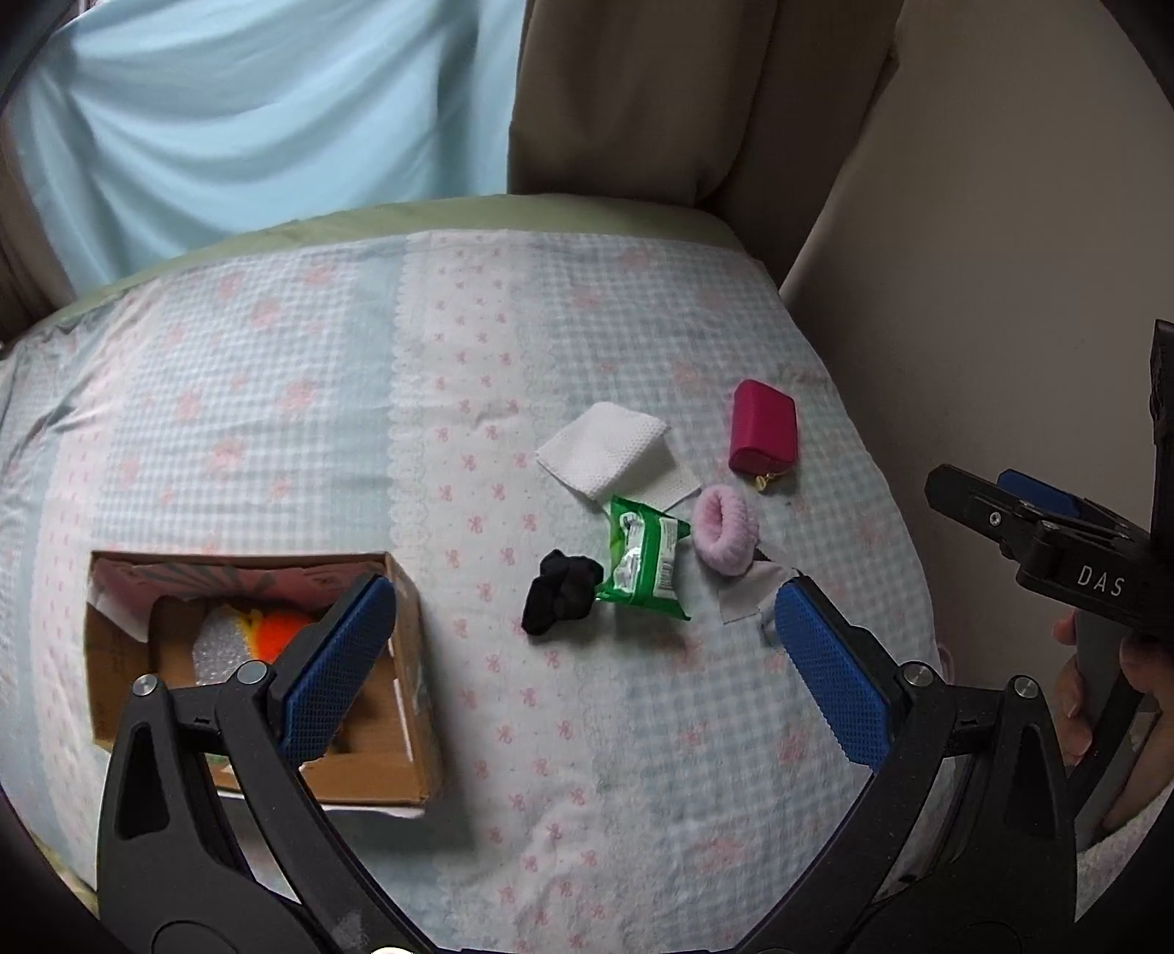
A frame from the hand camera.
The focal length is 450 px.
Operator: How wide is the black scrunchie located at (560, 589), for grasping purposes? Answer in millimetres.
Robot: 55 millimetres
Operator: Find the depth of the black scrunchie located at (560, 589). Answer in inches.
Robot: 14.5 inches
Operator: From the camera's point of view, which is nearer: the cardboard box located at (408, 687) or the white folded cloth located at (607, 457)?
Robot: The cardboard box
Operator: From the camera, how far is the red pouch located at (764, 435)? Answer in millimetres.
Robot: 465 millimetres
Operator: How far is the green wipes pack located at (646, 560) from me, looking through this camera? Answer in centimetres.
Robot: 37.2 centimetres
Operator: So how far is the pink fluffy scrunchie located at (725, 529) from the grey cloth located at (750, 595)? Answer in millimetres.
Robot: 76 millimetres
